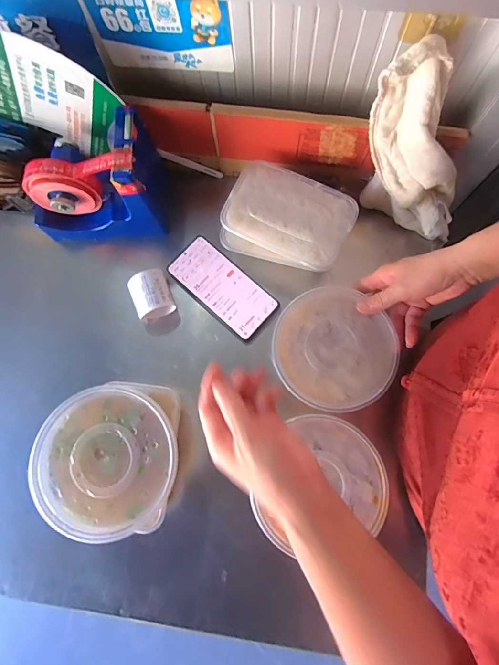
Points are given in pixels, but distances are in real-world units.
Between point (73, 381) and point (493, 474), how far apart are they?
0.480 m

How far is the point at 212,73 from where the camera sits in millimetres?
422

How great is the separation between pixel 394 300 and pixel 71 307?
1.458 feet

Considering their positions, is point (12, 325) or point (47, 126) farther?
point (12, 325)

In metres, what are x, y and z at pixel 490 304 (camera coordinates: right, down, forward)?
(0.226, -0.027, 0.342)

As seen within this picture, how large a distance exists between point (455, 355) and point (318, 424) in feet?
0.557

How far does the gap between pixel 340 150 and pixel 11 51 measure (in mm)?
377

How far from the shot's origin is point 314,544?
28.2 centimetres

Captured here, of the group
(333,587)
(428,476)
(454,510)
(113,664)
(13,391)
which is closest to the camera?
(454,510)

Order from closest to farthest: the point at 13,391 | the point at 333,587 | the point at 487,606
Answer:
the point at 487,606
the point at 333,587
the point at 13,391

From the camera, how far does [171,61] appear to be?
412mm

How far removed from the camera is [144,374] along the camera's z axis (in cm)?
50.7

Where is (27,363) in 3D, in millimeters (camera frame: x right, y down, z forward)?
(-316, 41, 536)

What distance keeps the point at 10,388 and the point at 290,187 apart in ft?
1.551

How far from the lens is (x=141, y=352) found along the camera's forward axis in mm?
514

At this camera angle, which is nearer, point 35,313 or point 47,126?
point 47,126

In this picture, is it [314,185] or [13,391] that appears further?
[13,391]

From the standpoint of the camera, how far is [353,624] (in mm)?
275

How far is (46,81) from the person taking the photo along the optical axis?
400 mm

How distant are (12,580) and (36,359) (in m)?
0.269

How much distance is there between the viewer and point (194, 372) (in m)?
0.507

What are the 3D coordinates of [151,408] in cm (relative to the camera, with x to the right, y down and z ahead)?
(-10.2, 7.8, 39.2)

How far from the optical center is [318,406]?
1.399 feet
